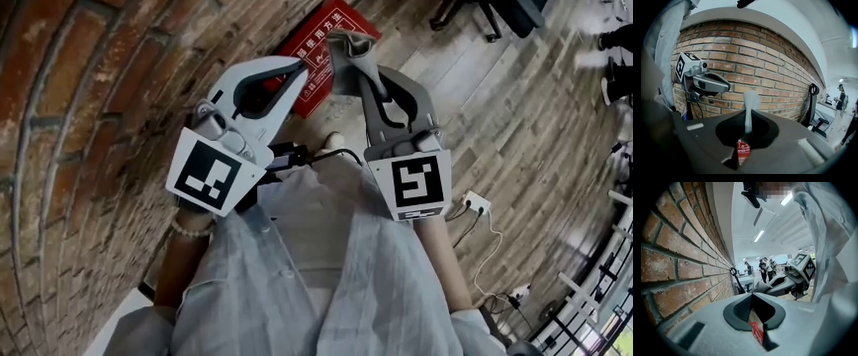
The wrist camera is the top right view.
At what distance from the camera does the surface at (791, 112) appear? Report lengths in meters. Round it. The camera is 0.47 m from the surface at (791, 112).
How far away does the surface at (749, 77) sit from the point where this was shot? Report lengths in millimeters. It's about 320 mm away.
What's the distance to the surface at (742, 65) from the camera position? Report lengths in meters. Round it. I'd estimate 0.30 m.
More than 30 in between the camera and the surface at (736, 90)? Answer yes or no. No.
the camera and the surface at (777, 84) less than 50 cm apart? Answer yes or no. Yes.
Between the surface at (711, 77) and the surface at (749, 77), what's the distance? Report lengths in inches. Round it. ~8 in
